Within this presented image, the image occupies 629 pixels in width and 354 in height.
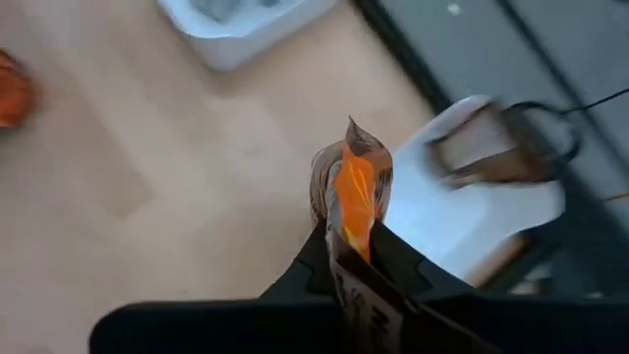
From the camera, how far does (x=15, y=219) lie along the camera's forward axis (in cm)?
29.4

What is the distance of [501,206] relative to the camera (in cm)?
34.0

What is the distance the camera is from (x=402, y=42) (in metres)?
0.359

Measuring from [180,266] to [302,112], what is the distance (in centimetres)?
20.1

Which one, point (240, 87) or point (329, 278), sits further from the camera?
point (240, 87)

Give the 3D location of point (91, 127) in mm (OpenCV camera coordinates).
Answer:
(-223, -51, 313)

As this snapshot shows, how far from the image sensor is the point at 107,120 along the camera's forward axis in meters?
0.316

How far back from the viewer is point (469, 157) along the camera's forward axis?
303 millimetres

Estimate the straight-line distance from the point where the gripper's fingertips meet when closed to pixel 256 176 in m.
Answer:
0.235

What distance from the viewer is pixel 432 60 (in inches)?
14.28

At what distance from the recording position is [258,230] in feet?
1.069

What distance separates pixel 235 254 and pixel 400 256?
0.886ft

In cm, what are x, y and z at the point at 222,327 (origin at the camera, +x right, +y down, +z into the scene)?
(-1.1, 1.7, 3.6)

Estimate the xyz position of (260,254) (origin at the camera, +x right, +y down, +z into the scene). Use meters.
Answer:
(-0.056, 0.076, 0.323)

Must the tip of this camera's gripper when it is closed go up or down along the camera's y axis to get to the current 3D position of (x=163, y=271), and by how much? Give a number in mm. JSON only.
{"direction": "down", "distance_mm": 72}

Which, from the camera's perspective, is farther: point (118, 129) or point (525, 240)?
point (525, 240)

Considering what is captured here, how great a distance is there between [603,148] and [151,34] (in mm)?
554

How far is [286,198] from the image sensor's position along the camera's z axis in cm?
33.4

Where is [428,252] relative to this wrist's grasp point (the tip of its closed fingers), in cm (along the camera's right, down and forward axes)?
(11.0, 6.0, 23.4)

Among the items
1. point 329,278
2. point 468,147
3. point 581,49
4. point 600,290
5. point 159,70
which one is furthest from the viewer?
point 581,49

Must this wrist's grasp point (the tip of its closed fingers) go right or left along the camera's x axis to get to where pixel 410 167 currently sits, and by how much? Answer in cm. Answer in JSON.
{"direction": "right", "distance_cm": 9.4}

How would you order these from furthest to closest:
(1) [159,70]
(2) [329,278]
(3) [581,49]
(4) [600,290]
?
1. (3) [581,49]
2. (4) [600,290]
3. (1) [159,70]
4. (2) [329,278]

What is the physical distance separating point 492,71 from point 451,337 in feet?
1.373

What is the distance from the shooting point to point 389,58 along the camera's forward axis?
36.9 cm

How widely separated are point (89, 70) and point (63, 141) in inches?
2.99

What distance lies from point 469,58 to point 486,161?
0.153 m

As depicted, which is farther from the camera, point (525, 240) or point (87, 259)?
point (525, 240)
